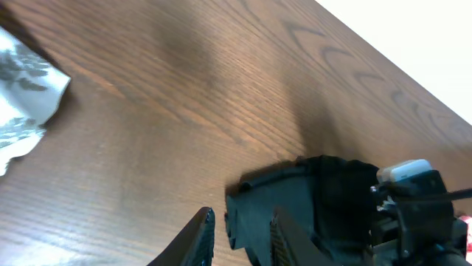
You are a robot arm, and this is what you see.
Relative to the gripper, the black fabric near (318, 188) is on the right.
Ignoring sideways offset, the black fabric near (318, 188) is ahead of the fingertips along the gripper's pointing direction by 23 centimeters.
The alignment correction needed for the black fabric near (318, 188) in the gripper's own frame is 13 centimeters to the right and 18 centimeters down.
